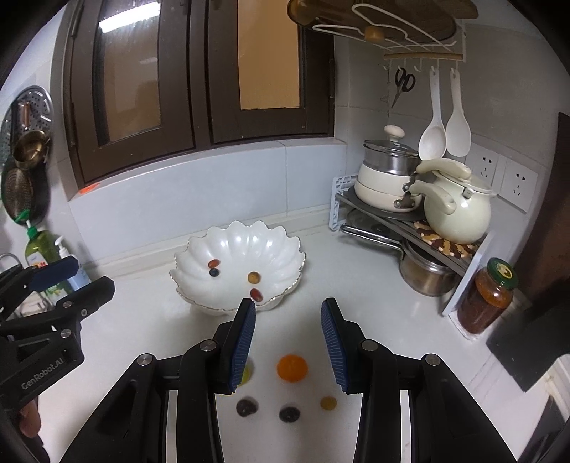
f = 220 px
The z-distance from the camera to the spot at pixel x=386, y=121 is 55.7 centimetres.
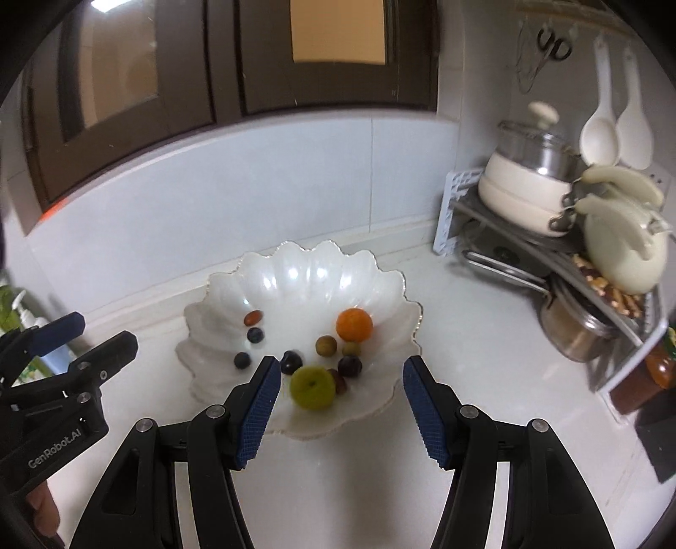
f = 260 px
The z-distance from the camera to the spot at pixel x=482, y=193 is 34.7 centimetres.
